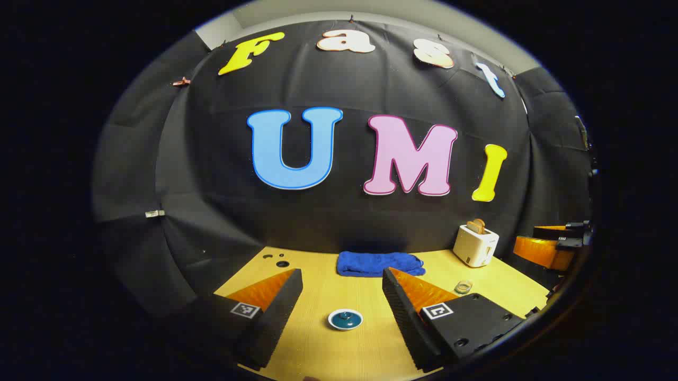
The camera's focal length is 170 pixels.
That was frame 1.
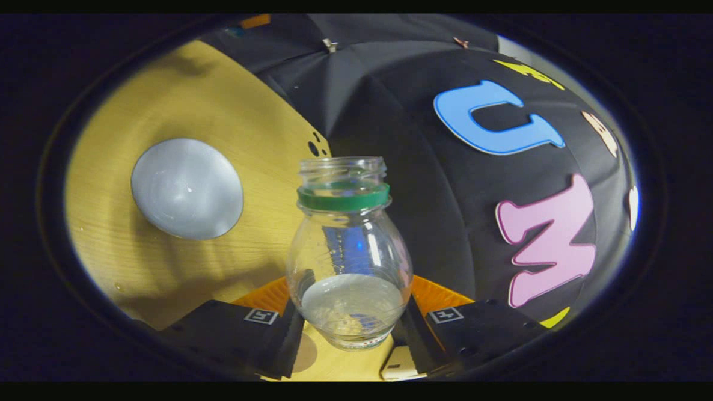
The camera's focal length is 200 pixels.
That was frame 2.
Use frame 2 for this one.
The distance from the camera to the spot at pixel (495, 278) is 35 centimetres.
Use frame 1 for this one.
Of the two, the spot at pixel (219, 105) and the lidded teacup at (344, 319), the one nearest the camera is the lidded teacup at (344, 319).
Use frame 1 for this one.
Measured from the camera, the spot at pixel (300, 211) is 62 centimetres away.
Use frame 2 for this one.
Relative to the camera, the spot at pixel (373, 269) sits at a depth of 8 centimetres.
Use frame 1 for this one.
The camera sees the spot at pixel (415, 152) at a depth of 53 centimetres.
